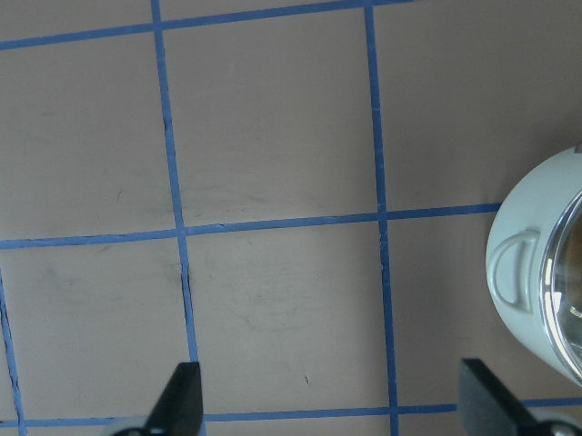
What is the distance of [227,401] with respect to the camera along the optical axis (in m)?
0.525

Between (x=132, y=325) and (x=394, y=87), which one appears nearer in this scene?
(x=394, y=87)

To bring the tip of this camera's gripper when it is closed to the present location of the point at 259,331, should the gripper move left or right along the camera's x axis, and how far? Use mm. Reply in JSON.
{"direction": "left", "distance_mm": 55}

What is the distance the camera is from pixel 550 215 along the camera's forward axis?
1.171ft

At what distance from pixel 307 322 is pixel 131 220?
0.807 ft

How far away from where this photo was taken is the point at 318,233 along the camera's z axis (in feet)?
1.624

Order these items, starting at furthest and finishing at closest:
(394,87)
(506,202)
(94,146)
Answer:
(94,146) > (394,87) > (506,202)

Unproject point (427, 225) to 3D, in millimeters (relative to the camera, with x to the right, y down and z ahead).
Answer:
(153, 10, 485)

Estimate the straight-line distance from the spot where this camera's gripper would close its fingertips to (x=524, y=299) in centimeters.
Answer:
28.0

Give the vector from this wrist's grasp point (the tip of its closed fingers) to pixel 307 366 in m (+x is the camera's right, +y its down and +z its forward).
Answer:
(0.004, 0.124, 0.353)

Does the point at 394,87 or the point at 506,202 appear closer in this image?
the point at 506,202

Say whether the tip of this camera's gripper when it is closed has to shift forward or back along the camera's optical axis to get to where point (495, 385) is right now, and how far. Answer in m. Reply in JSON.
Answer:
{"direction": "back", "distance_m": 0.037}

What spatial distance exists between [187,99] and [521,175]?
390mm

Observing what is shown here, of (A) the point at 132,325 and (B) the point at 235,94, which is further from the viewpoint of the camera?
(A) the point at 132,325

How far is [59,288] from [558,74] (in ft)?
2.087

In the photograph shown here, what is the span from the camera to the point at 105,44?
0.488 m

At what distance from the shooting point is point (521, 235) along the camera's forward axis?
36.6 centimetres

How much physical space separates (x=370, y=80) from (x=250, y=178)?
17.6 cm

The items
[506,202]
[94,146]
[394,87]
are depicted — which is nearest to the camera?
[506,202]

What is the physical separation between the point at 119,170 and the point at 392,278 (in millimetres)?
349

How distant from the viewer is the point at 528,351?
0.492 metres

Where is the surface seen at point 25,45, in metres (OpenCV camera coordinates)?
(-0.318, -0.203, 0.494)

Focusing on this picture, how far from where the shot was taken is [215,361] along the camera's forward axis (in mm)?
521

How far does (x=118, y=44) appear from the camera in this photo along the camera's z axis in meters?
0.487

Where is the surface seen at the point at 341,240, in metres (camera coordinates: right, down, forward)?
(0.055, 0.027, 0.494)

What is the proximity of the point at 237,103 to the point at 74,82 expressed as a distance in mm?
197

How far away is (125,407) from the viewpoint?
536mm
